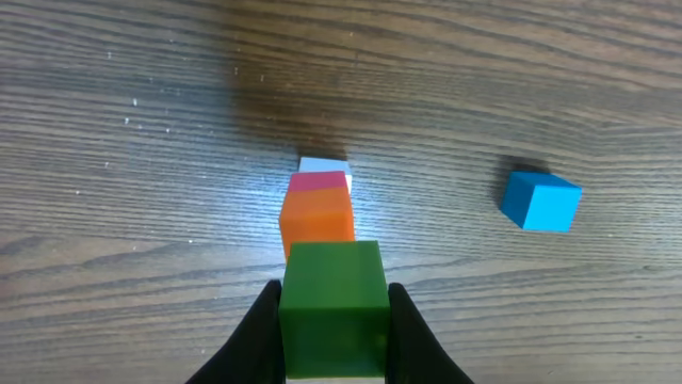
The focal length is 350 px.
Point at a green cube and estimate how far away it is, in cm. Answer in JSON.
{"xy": [333, 293], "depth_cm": 8.7}
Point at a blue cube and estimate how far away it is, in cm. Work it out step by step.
Position in the image: (541, 201)
Edge pixels: (536, 230), (544, 173)
Size in pixels = √((544 - 536)² + (230 - 173)²) = 58 px
True size ≈ 3.2 cm
Depth = focal length × true size / size in pixels = 350 × 3.2 / 58 = 19.3 cm
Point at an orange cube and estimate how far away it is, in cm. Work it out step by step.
Position in the image: (318, 226)
Edge pixels: (281, 227), (352, 209)
Size in pixels = √((352 - 281)² + (227 - 209)²) = 73 px
True size ≈ 2.5 cm
Depth = focal length × true size / size in pixels = 350 × 2.5 / 73 = 12.0 cm
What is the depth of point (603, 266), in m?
0.229
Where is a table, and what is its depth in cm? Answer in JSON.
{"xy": [127, 127], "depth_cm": 17.9}
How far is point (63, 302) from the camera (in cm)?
21.2
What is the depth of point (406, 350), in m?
0.069
